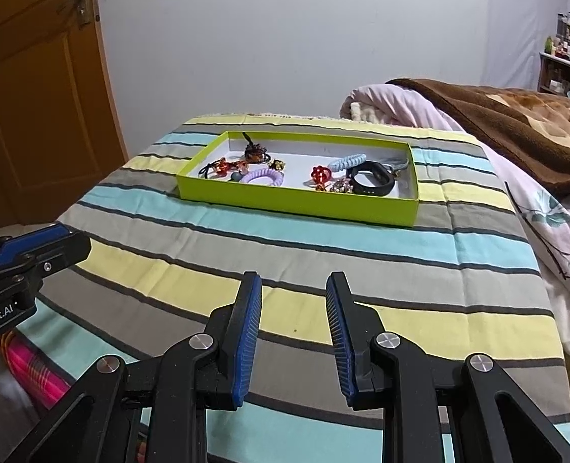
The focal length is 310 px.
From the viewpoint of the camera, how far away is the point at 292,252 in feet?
0.959

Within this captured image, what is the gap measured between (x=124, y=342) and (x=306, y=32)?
144.4 cm

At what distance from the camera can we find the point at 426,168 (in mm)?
404

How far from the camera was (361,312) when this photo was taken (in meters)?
0.096

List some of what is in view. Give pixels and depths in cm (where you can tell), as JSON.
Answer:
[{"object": "dark knotted charm", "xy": [254, 152], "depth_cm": 43.7}, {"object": "orange door", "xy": [31, 56]}, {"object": "light blue coil tie", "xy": [348, 162]}, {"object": "purple coil hair tie", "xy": [264, 177]}, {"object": "black band", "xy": [372, 178]}, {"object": "lime-green tray", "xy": [293, 205], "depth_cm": 33.0}]

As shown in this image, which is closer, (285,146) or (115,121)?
(285,146)

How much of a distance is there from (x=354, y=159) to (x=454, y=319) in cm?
22.8

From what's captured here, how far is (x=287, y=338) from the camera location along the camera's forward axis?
0.221 metres

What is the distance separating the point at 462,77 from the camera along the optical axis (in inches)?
58.13

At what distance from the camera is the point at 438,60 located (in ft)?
4.579

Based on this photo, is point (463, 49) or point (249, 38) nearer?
point (249, 38)

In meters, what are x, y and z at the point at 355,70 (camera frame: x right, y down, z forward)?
(0.352, -0.800, 1.375)

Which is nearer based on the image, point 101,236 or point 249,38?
point 101,236

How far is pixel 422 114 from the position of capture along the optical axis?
2.075 ft

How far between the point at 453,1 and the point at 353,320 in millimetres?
1903

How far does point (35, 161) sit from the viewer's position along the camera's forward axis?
102.9cm

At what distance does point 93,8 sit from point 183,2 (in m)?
0.468

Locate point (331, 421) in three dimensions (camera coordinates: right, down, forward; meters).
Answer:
(0.028, 0.119, 0.167)
